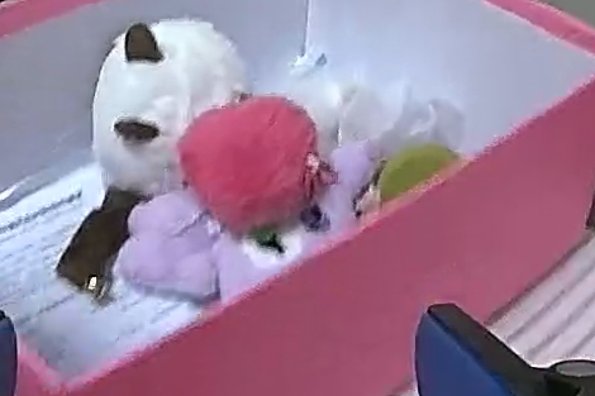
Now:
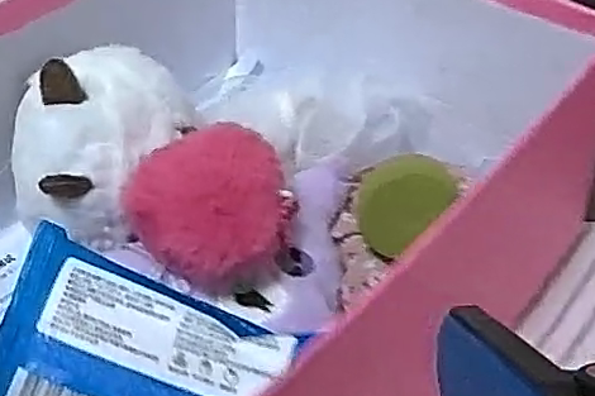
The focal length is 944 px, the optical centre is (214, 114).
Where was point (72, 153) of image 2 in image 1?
[145, 104]
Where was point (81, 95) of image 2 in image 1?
[158, 55]
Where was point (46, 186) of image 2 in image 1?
[119, 129]
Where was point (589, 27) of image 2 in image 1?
out of view
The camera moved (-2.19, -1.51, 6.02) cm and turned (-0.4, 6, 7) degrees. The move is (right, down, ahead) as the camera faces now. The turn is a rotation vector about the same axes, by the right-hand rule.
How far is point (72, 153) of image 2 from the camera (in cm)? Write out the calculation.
Match in image 1: (145, 104)
Lens distortion: small
Without the rotation = (145, 104) rotated by (0.4, -6, -7) degrees = (44, 112)
Disparity in y = 112 - 153 = -41 px
Pixels from centre = 112 - 114 = -2 px
Depth = (focal length × move down - pixels from centre × move ahead) / disparity = (944 × (-1.51) - (-2) × 6.02) / (-41) = (-1425.44 - (-12.04)) / (-41) = -1413.4 / (-41) = 34.5 cm
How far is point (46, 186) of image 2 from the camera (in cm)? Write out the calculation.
Match in image 1: (119, 129)
Lens distortion: small
Without the rotation = (119, 129) rotated by (0.4, -6, -7) degrees = (20, 140)
Disparity in y = 140 - 186 = -46 px
Pixels from centre = 140 - 114 = 26 px
Depth = (focal length × move down - pixels from centre × move ahead) / disparity = (944 × (-1.51) - 26 × 6.02) / (-46) = (-1425.44 - 156.52) / (-46) = -1581.96 / (-46) = 34.4 cm
